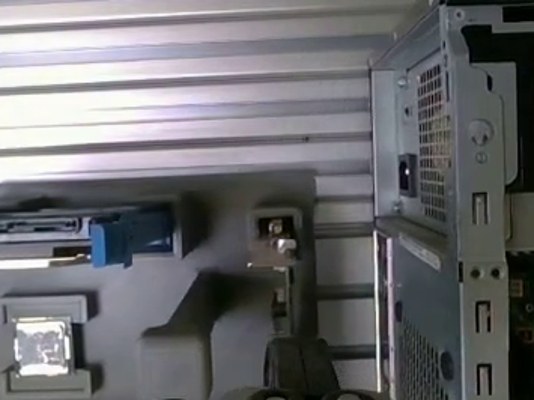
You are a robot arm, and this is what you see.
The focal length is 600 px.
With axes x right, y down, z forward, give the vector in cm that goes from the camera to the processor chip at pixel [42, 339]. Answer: (-13.2, 10.2, 36.6)
